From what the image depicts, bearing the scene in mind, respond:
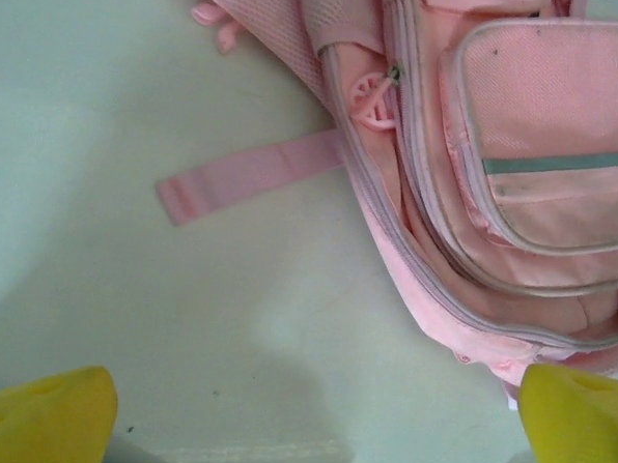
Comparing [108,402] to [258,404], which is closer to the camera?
[108,402]

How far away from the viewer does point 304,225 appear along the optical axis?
0.258m

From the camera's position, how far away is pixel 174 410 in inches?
8.76

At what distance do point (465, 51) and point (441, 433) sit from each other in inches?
10.43

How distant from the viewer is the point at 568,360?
0.277 m

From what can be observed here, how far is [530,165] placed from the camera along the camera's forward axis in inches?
9.59

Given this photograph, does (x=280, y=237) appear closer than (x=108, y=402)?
No

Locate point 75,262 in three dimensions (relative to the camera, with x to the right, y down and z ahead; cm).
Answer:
(-11.8, 1.6, 20.4)

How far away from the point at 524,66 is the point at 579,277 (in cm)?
13.8

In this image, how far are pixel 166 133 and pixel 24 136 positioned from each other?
66 millimetres

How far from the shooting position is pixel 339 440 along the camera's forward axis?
0.872ft

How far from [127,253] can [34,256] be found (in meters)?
0.042

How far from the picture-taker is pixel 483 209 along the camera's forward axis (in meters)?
0.234

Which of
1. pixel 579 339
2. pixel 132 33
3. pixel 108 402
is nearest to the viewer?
pixel 108 402

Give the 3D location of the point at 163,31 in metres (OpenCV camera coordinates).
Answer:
(-0.081, -0.111, 0.225)

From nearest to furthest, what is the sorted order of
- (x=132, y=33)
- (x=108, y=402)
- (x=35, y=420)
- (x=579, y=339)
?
1. (x=35, y=420)
2. (x=108, y=402)
3. (x=132, y=33)
4. (x=579, y=339)

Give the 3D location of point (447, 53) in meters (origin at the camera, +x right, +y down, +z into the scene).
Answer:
(0.082, -0.105, 0.240)

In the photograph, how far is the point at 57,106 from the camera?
0.666ft

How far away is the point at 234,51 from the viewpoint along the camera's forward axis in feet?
0.793

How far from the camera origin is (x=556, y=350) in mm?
261

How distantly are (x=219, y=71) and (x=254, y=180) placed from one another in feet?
0.217

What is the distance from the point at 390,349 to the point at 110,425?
21.9 cm

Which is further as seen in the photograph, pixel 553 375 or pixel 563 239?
pixel 563 239
